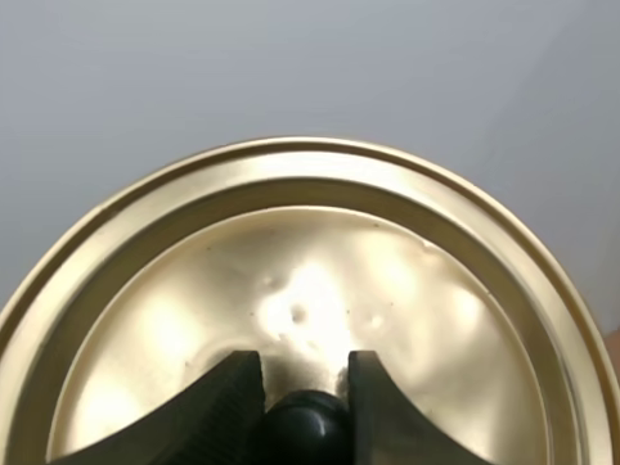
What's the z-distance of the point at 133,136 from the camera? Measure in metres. around 0.370 metres
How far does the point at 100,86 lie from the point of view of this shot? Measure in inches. around 13.9 inches
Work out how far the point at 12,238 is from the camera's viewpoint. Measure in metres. around 0.364 metres
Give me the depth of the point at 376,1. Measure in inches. around 15.7 inches
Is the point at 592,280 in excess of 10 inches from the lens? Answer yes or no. yes
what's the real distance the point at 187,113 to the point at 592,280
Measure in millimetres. around 540 millimetres
